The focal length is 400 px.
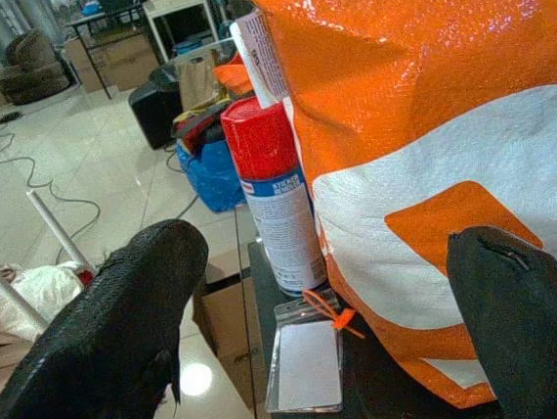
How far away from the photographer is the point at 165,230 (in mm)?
88

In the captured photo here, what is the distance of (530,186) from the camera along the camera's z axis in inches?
6.82

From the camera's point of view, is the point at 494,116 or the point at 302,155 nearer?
the point at 494,116

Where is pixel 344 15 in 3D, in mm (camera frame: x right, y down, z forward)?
(26, -76, 156)

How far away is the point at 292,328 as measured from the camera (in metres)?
0.378

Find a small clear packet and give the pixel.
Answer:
(308,361)

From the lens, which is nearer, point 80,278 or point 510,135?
point 510,135

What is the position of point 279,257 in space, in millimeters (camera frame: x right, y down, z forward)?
(1, 42, 343)

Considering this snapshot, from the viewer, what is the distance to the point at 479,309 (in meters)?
0.087

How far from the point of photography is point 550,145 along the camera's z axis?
0.162 metres

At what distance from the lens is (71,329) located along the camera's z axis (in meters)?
0.060

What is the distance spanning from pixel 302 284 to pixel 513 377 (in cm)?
28.0

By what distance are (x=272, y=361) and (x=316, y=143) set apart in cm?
23.4

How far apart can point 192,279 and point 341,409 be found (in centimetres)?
26.6

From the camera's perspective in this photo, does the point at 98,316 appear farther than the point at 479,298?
No

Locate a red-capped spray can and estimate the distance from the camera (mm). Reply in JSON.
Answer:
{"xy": [276, 209], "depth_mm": 308}

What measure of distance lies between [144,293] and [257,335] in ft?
1.103

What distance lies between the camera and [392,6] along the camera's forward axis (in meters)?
0.150

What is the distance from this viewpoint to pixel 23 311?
101.4 centimetres
